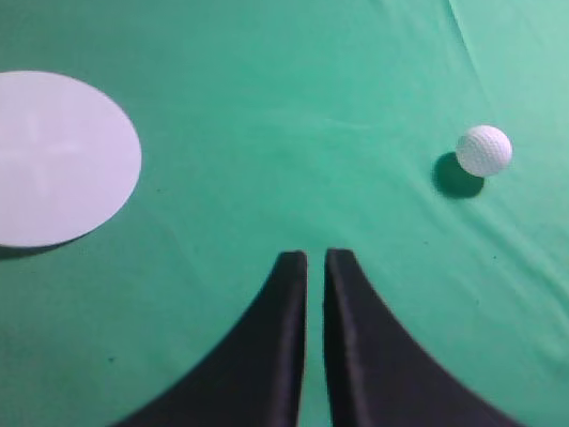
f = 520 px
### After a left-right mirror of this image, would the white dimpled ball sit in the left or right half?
left

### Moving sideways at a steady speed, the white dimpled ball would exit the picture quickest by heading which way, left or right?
right

